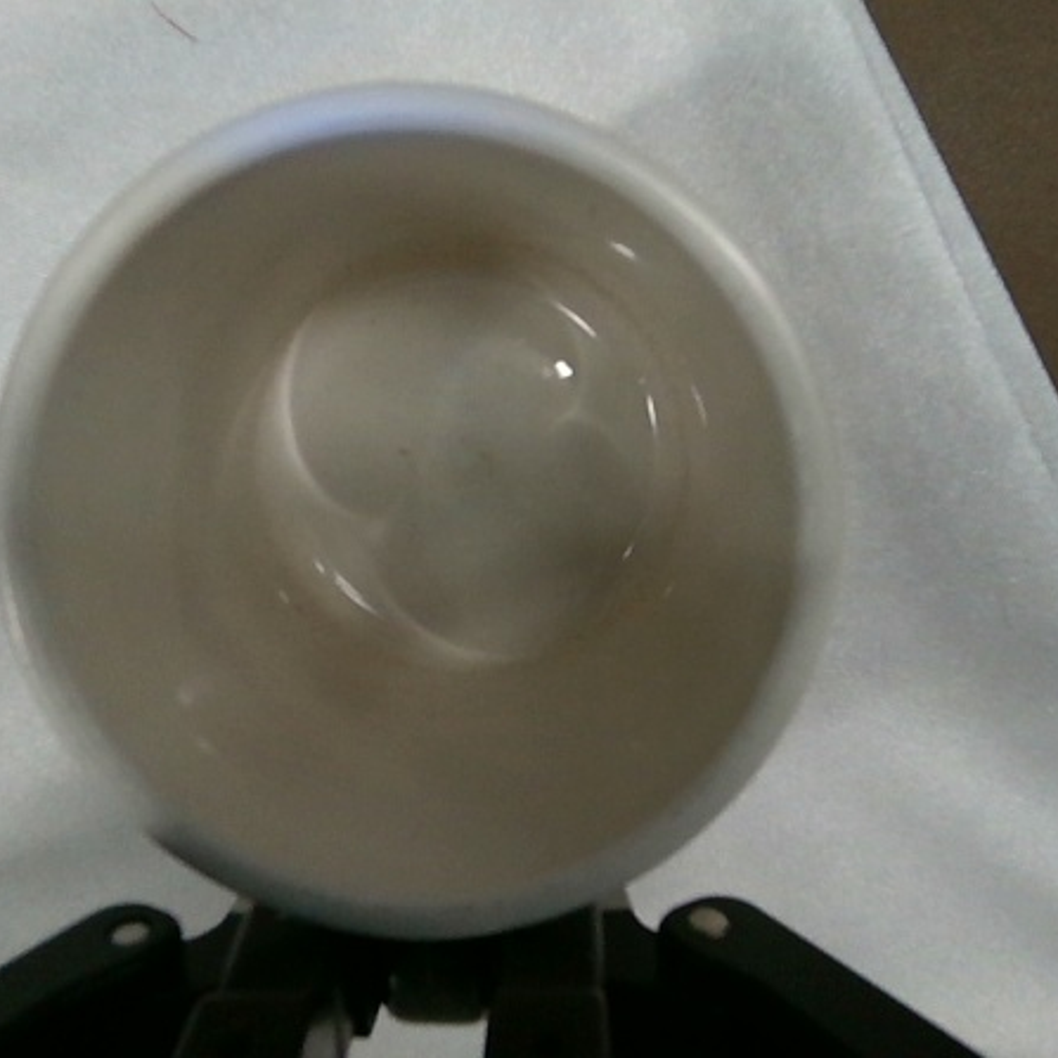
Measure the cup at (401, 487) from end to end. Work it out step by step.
True span ≈ 14.7 cm
Opposite edges: (151, 173), (681, 840)
Span in the image = √((681 − 151)² + (840 − 173)²) = 852 px
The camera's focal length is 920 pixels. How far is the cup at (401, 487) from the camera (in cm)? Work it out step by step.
Depth = focal length × true span ÷ span in the image = 920 × 14.7 ÷ 852 = 15.9 cm
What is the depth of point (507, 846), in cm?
12.3
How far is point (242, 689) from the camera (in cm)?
14.5
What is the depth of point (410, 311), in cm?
16.9
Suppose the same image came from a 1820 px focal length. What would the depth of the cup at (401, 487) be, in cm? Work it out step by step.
Depth = focal length × true span ÷ span in the image = 1820 × 14.7 ÷ 852 = 31.4 cm
